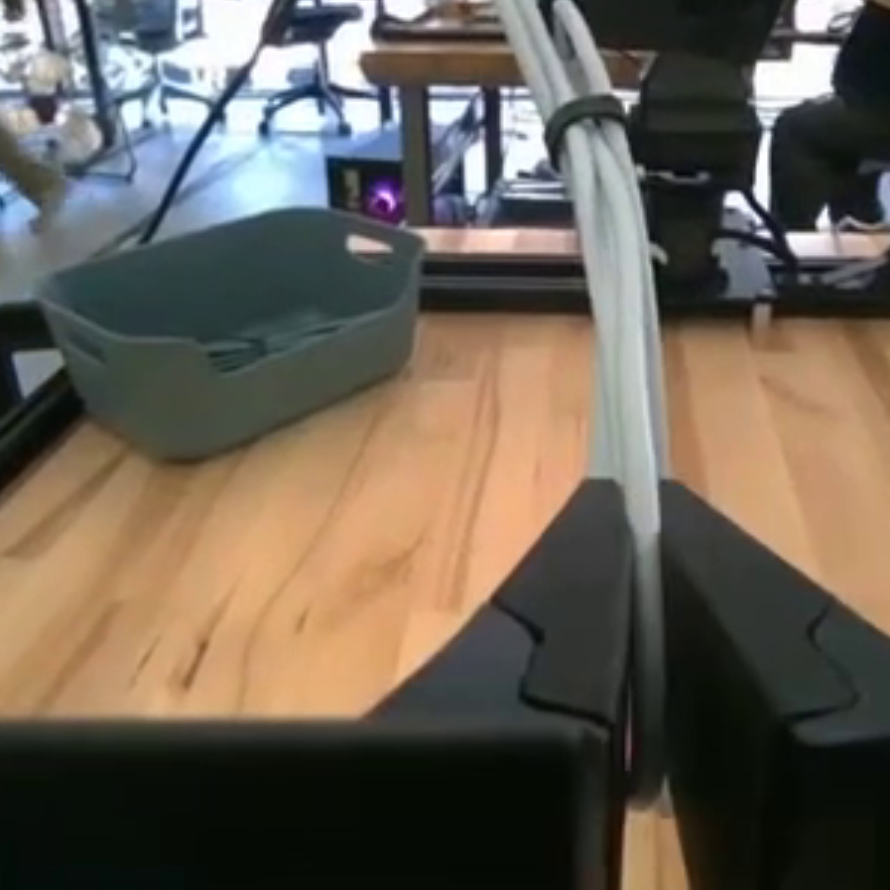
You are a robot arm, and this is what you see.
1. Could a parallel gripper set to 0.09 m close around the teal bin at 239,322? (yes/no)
No.
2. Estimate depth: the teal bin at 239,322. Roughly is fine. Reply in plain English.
The camera sees the teal bin at 239,322 at a depth of 65 cm.
